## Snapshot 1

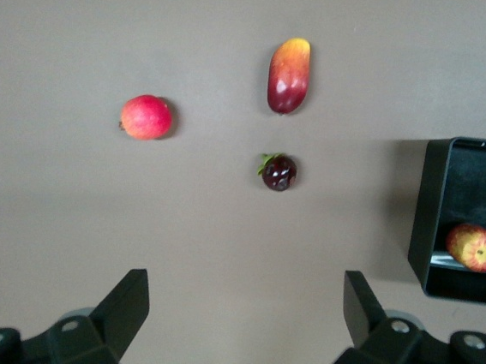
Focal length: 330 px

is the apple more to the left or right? right
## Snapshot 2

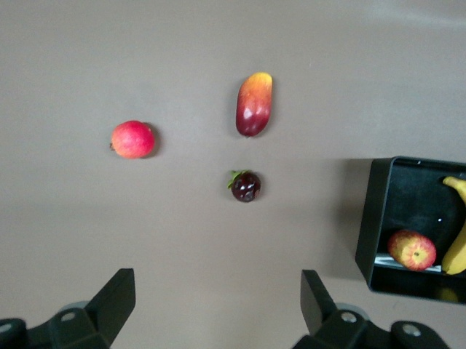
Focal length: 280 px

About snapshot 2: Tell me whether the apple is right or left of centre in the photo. right
